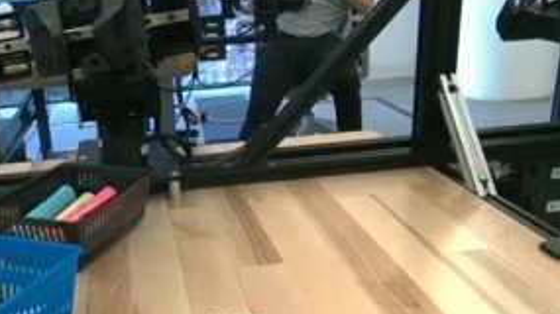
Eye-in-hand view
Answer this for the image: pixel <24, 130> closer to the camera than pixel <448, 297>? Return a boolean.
false
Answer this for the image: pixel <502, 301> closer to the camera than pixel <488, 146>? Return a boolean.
true
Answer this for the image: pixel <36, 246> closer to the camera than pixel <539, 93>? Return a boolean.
true
